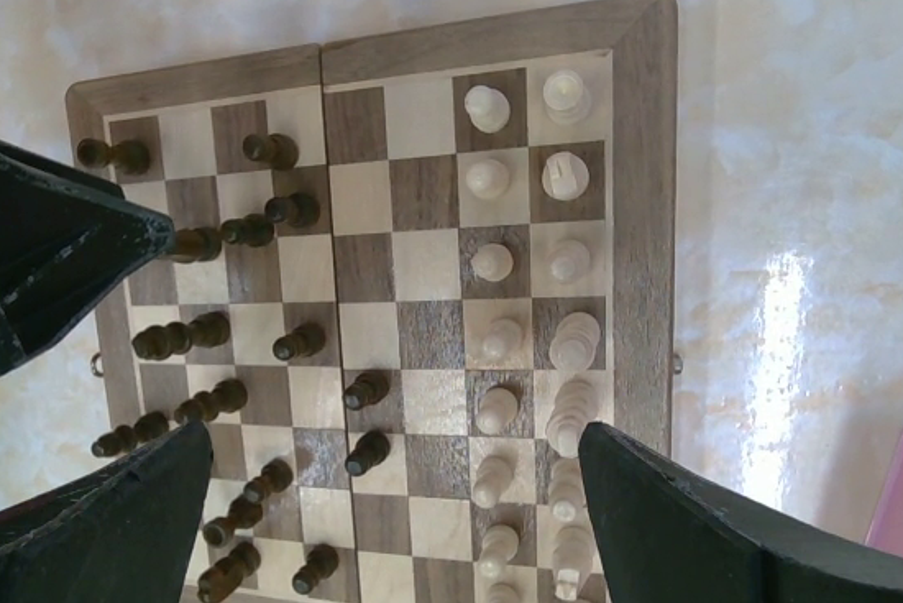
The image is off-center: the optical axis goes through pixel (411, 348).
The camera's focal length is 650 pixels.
What is the vector from the point where the gripper's fingertips close together to the dark pawn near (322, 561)? Camera axes: x right, y down, z forward. Unit: inches. -> [-1.6, 3.3, 6.5]
